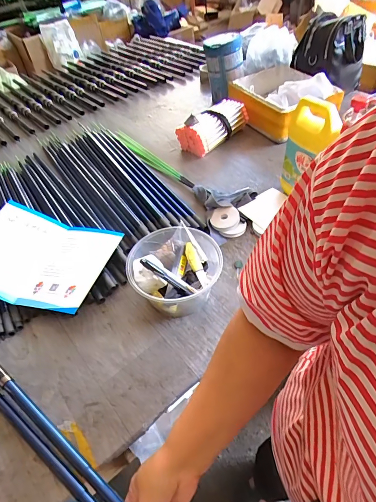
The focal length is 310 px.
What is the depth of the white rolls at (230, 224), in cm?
71.1
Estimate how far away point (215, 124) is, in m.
0.933
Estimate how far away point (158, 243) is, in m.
0.526
